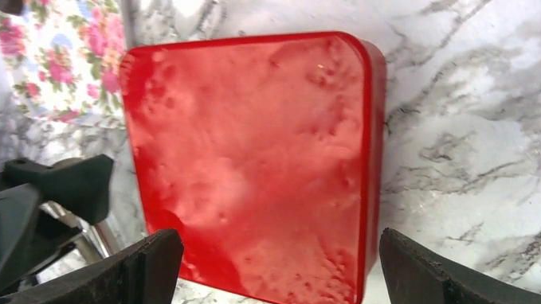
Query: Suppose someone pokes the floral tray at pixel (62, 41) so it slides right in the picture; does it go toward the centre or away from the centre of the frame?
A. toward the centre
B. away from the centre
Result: A
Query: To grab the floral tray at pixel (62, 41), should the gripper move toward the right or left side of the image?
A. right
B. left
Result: B
